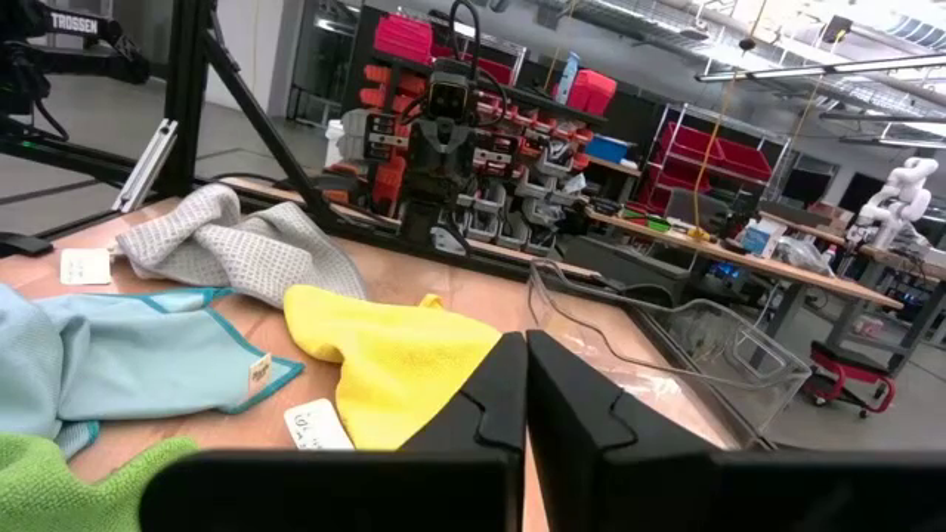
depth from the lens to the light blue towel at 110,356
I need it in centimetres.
32.7

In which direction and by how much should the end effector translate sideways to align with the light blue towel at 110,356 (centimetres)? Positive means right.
-26.3

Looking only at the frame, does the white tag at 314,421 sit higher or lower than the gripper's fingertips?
lower

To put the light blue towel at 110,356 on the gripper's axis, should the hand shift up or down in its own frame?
down

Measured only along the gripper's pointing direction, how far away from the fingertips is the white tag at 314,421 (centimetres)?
17.2

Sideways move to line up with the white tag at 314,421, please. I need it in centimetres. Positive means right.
-12.1

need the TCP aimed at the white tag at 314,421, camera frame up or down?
down

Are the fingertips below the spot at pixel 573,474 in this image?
no

